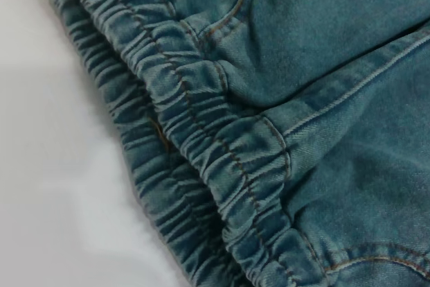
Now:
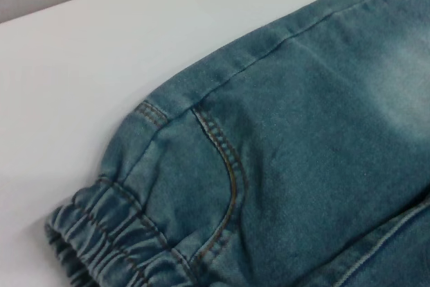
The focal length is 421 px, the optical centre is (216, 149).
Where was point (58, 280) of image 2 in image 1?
[58, 26]
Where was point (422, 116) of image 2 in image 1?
out of view
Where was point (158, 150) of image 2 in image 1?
out of view
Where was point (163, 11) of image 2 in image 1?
out of view
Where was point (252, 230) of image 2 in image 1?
[262, 21]
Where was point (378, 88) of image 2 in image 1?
out of view
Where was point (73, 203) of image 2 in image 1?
out of view
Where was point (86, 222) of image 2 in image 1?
out of view
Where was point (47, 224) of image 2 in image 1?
out of view
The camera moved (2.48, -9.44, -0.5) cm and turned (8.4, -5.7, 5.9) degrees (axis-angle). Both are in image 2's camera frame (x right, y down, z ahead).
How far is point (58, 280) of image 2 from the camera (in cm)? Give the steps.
Match in image 1: (58, 26)
Lens distortion: small
Corrected for the turn = (58, 26) rotated by (-8.4, 5.7, -5.9) degrees = (100, 107)
Shift in y = 107 - 280 = -173 px
Pixels from centre = 107 - 149 = -42 px
Depth = (focal length * move down - pixels from centre * move ahead) / shift = (421 * (-9.44) - (-42) * (-0.5)) / (-173) = (-3974.24 - 21) / (-173) = -3995.24 / (-173) = 23.1 cm
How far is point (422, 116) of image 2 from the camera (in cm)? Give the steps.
Match in image 1: out of view, so can't triangulate
Depth by eye: about 35.0 cm
